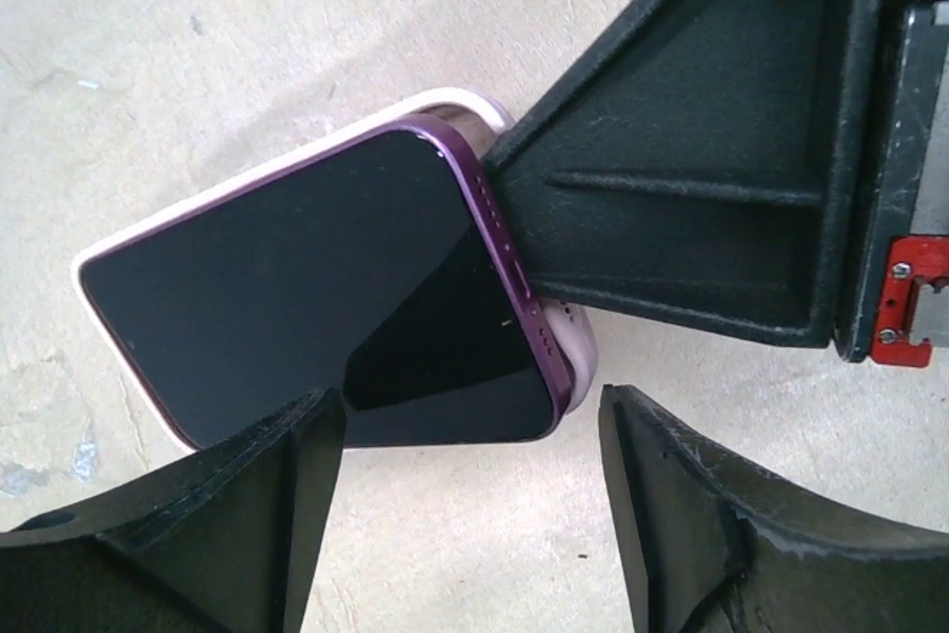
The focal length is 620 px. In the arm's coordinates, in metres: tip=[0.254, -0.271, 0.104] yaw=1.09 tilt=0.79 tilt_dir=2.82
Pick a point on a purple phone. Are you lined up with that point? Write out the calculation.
Purple phone: at (325, 276)
Spot straight below the gripper: (472, 399)
Error right in the image ~ -0.027 m
Error up in the image ~ 0.030 m
Image right, in the arm's axes = (cos(yaw), sin(yaw)) = (cos(1.09), sin(1.09)) = (0.462, 0.887)
Image up, in the arm's axes = (-sin(yaw), cos(yaw)) = (-0.887, 0.462)
Move = error right * image right + error up * image up = -0.027 * (0.462, 0.887) + 0.030 * (-0.887, 0.462) = (-0.039, -0.010) m
New position = tip + move = (0.254, -0.271) + (-0.039, -0.010) = (0.215, -0.281) m
Distance to move = sqrt((-0.039)**2 + (-0.010)**2) = 0.040 m
Lined up (within 0.02 m)? 0.040 >= 0.02, so no
